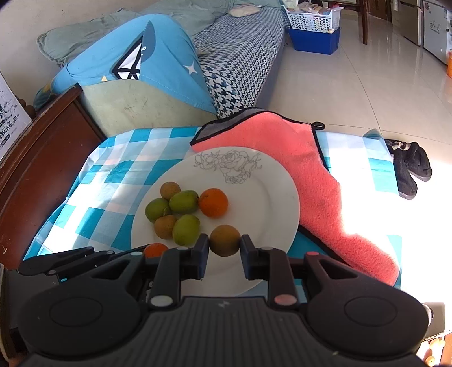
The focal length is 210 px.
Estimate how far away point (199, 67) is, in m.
0.337
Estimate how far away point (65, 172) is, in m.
0.393
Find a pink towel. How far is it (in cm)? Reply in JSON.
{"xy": [311, 175], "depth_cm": 20.8}
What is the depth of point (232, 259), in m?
0.199
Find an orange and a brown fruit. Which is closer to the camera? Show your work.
Orange: pixel (213, 202), depth ≈ 22.4 cm
Brown fruit: pixel (225, 240), depth ≈ 13.6 cm
Compare the depths: 13.6 < 22.4
Answer: brown fruit
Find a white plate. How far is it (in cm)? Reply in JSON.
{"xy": [271, 181], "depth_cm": 23.6}
